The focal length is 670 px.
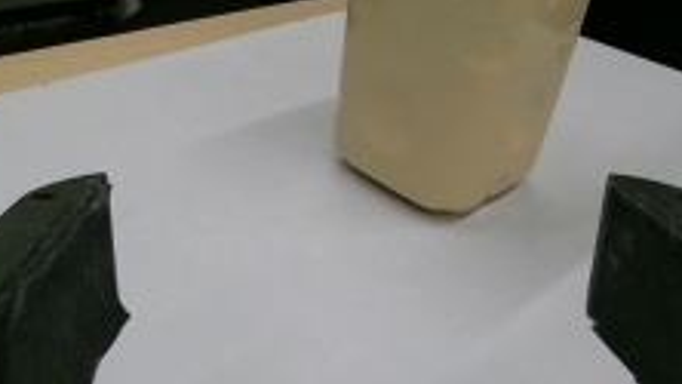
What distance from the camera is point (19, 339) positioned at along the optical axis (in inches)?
2.85

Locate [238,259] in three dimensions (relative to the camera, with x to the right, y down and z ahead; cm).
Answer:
(-4.2, 2.7, 26.6)

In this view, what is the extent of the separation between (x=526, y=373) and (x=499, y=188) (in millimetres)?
104

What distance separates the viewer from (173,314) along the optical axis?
9.24 inches

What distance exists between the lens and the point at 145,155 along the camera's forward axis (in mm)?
325

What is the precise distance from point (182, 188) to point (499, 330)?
152mm

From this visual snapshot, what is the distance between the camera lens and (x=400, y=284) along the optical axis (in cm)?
26.4

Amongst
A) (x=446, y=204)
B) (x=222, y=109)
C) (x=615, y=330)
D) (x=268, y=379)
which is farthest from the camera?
(x=222, y=109)

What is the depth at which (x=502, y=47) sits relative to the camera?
25.6 cm

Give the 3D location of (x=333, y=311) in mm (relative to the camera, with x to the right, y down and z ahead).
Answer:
(-3, 45, 247)

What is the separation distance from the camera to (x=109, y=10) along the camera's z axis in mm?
1741

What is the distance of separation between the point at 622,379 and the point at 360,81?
6.23 inches

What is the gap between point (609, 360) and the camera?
242mm

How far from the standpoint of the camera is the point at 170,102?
0.375 metres

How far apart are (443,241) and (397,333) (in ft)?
0.214

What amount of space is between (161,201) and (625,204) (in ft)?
0.750

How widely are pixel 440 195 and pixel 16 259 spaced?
0.234 m

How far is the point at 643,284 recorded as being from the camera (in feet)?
0.318

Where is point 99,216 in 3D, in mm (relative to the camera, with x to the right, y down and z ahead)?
(-36, 4, 98)

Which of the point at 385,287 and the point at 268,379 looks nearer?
the point at 268,379

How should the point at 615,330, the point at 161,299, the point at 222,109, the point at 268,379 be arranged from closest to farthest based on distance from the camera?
the point at 615,330 < the point at 268,379 < the point at 161,299 < the point at 222,109

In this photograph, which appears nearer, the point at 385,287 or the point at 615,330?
the point at 615,330

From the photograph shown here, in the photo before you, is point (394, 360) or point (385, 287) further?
point (385, 287)
